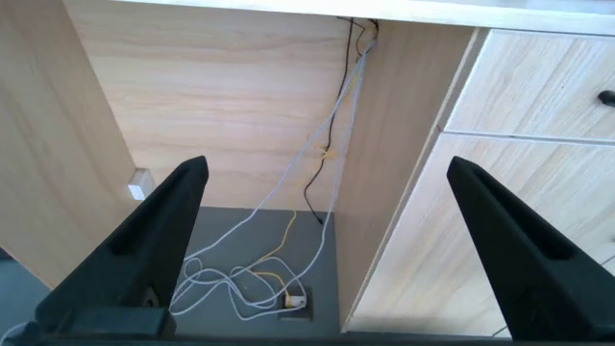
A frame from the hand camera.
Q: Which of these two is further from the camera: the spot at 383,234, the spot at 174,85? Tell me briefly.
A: The spot at 174,85.
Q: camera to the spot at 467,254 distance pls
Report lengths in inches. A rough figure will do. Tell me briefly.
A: Maybe 24 inches.
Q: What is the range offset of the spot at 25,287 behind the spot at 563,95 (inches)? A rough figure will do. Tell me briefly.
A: 28 inches, approximately.
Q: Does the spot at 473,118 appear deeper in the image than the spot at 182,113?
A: No
